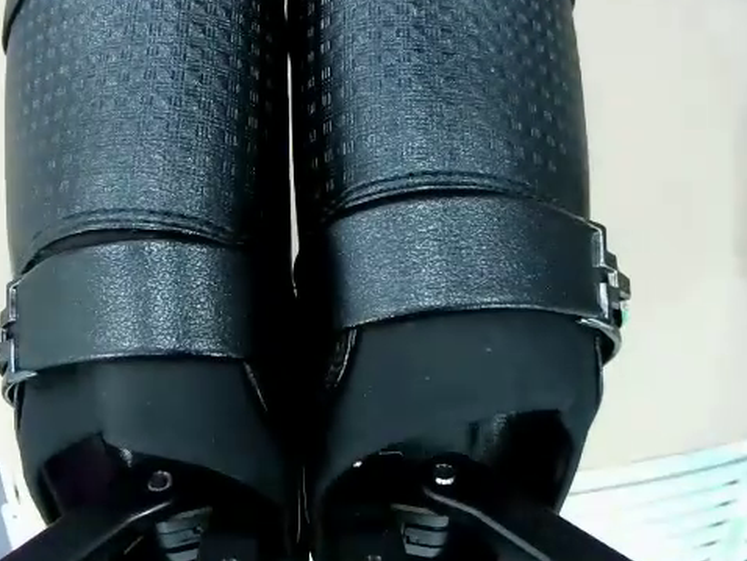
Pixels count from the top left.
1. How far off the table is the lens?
The lens's height over the table is 12.3 inches.
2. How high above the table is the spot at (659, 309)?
The spot at (659, 309) is 0.0 inches above the table.
